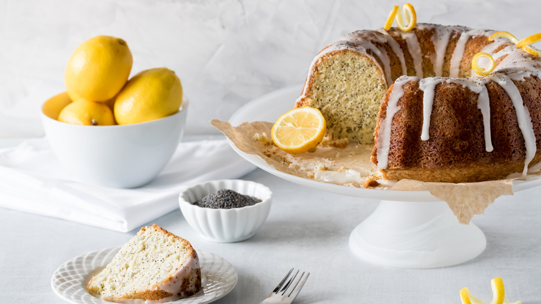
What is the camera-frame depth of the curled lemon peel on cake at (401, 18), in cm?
147.1
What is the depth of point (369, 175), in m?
1.390
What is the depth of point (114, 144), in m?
1.498
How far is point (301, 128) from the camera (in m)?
1.423
